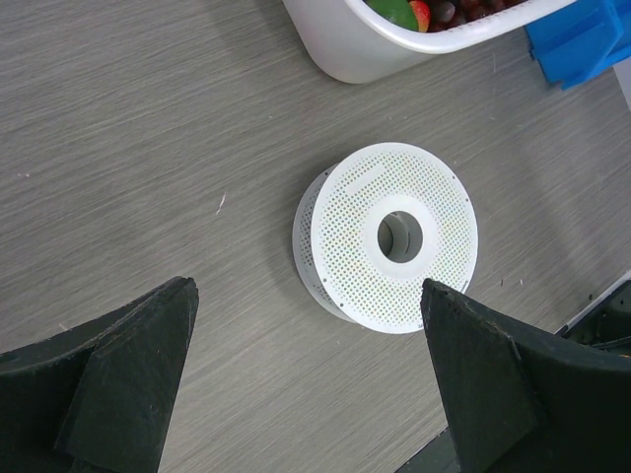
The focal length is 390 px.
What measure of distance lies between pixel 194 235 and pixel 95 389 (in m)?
0.329

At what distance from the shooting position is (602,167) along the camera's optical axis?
609 millimetres

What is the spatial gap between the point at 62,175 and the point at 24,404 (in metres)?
0.366

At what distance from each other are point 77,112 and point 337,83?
278 millimetres

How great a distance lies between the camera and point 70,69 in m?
0.367

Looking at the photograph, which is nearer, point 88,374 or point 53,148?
point 88,374

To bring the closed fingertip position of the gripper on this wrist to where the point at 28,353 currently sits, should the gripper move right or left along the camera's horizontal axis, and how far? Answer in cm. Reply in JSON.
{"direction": "left", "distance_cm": 5.5}

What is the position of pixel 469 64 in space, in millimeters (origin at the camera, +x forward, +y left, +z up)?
(529, -211, 240)

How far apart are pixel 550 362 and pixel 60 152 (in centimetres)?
41.9

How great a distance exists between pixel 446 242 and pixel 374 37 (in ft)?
0.717

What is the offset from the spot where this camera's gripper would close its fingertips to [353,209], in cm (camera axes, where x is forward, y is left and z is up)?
(23.6, -4.0, 4.7)

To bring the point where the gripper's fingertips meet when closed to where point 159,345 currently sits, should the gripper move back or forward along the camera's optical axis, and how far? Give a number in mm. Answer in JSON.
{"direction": "back", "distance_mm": 36}

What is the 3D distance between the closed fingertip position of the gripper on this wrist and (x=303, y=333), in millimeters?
294

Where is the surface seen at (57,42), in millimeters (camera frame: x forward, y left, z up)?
(364, 246, 186)

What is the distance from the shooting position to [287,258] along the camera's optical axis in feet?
1.408

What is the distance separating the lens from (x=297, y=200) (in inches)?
17.23

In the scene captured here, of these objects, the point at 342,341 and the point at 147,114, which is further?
the point at 342,341

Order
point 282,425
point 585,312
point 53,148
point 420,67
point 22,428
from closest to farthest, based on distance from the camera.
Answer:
point 22,428
point 53,148
point 282,425
point 420,67
point 585,312

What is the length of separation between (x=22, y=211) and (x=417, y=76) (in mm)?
465

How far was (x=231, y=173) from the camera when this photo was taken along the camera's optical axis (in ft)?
1.355

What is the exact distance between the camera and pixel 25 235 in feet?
1.140

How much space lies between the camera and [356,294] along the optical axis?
38.1 cm

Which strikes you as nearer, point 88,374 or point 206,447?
point 88,374

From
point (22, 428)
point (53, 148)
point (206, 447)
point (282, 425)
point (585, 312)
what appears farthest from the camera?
point (585, 312)

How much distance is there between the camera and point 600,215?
0.601 m

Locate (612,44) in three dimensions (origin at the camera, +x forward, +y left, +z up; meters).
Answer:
(0.480, -0.371, 0.242)

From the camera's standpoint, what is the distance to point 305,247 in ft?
1.274
